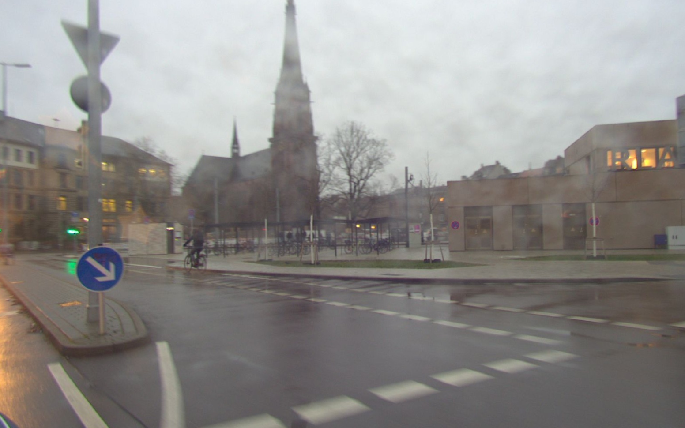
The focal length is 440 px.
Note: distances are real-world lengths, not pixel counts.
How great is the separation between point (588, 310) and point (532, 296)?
3.20m

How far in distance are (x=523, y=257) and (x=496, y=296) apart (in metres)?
5.16

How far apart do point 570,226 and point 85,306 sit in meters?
26.6

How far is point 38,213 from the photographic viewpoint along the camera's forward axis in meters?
81.2

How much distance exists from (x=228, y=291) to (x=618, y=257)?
18794mm

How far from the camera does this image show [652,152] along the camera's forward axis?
27.7 m

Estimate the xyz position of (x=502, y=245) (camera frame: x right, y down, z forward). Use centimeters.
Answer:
(1023, 193, 2772)

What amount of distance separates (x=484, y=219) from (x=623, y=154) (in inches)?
354

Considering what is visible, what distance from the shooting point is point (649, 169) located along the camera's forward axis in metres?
25.6

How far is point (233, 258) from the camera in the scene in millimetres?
32998

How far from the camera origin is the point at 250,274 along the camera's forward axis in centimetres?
1666

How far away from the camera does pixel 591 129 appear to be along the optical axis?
2721 cm

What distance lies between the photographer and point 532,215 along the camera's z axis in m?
27.6

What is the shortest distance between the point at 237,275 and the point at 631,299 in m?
22.7

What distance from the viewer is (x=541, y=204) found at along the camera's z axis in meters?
27.2

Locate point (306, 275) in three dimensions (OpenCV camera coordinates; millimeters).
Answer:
(-1232, 2036, 15099)

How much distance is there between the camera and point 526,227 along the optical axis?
27648 millimetres

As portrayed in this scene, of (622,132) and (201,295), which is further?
(622,132)

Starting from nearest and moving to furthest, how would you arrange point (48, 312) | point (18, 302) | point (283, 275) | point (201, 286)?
point (48, 312), point (18, 302), point (283, 275), point (201, 286)

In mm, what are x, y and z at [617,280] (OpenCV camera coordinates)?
(7682, 1804, 11944)

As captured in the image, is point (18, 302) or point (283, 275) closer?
point (18, 302)

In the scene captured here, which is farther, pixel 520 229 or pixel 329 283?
pixel 520 229

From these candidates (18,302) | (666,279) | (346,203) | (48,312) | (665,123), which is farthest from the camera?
(346,203)
